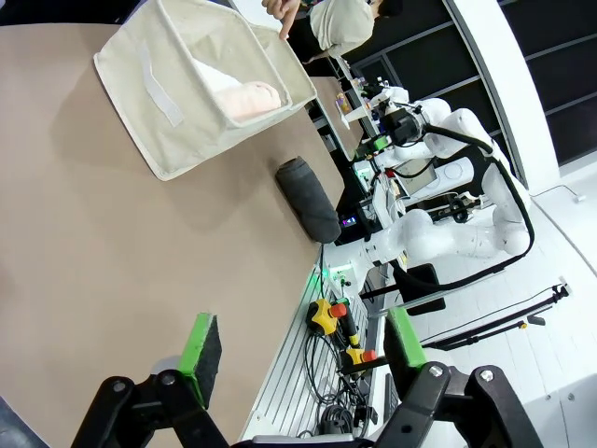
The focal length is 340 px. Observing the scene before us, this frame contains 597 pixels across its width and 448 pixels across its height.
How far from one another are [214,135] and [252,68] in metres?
0.28

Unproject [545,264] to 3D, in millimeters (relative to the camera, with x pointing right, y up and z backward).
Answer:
(2366, -337, -2634)

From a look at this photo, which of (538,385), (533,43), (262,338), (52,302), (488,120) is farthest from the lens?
(488,120)

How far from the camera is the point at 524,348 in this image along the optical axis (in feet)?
6.87

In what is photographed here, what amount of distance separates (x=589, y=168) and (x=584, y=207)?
925 mm

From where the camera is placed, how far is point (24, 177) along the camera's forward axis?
0.25 metres

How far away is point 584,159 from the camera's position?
331.9cm

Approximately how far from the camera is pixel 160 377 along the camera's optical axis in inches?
3.71

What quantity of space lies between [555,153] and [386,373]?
414.8 centimetres

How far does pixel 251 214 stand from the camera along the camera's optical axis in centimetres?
59.5

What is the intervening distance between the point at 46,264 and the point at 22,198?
0.222 ft

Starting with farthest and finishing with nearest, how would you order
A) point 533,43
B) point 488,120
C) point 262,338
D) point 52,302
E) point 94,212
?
point 488,120
point 533,43
point 262,338
point 94,212
point 52,302

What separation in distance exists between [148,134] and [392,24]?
14.795ft

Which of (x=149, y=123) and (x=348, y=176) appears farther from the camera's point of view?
(x=348, y=176)

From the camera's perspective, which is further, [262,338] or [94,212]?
[262,338]

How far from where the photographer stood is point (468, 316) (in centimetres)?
275.6

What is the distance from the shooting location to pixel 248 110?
479 millimetres

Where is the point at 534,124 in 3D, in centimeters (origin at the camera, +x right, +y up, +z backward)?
(302.6, 134.5, -346.6)

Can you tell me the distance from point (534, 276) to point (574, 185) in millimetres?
1727

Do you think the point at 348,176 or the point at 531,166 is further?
the point at 531,166

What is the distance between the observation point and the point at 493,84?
137.54 inches

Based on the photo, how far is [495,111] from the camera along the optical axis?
3.79 metres

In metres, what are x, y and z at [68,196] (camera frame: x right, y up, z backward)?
(-0.235, 0.034, -0.290)
